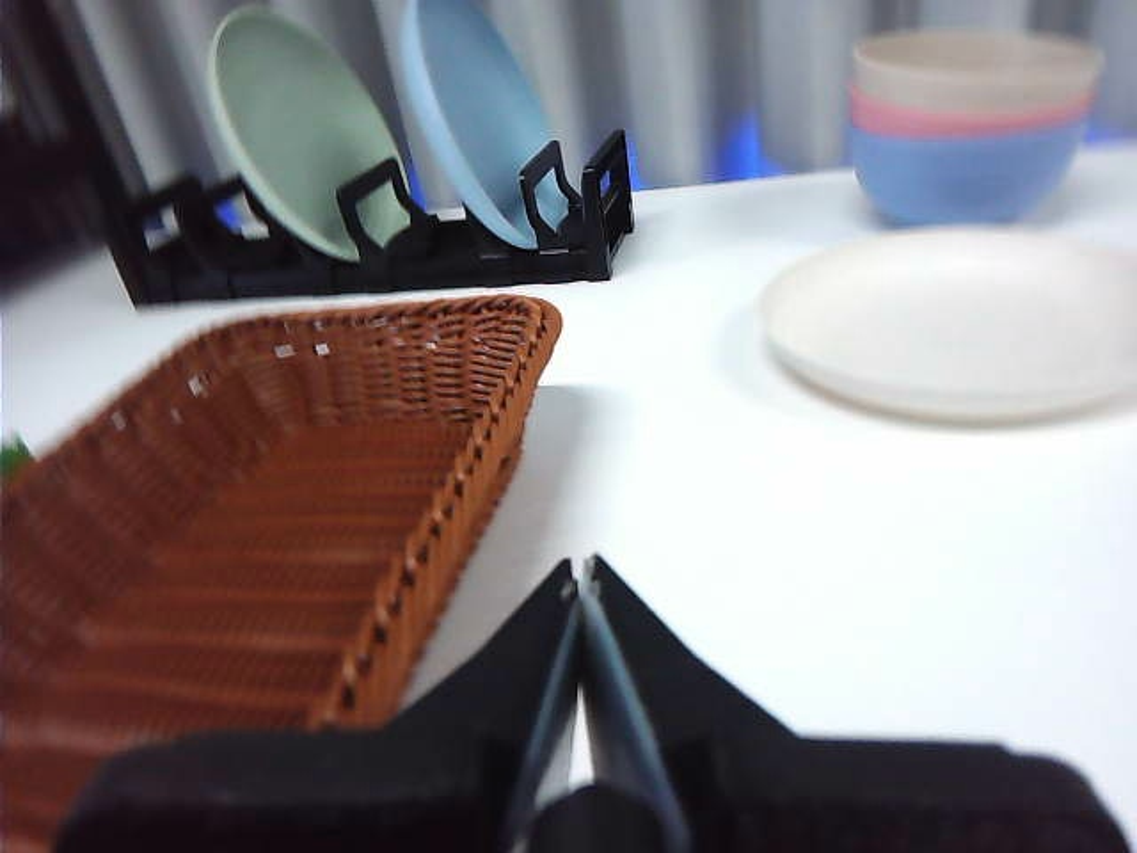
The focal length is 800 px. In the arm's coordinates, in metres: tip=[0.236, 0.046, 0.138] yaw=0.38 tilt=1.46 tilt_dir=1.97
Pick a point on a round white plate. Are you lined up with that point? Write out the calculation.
Round white plate: pixel (960, 320)
Spot straight below the gripper: below the image
Gap right in the image: about 0.191 m
Gap up in the image: about 0.312 m
Image right, in the arm's axes = (cos(yaw), sin(yaw)) = (cos(0.38), sin(0.38)) = (0.929, 0.371)
Image up, in the arm's axes = (-sin(yaw), cos(yaw)) = (-0.371, 0.929)
Move = gap right * image right + gap up * image up = 0.191 * (0.929, 0.371) + 0.312 * (-0.371, 0.929) = (0.062, 0.361) m
New position = tip + move = (0.236, 0.046) + (0.062, 0.361) = (0.298, 0.407) m
Length of the move = sqrt(0.062^2 + 0.361^2) = 0.366 m
Lined up (within 0.02 m)? 0.366 >= 0.02, so no
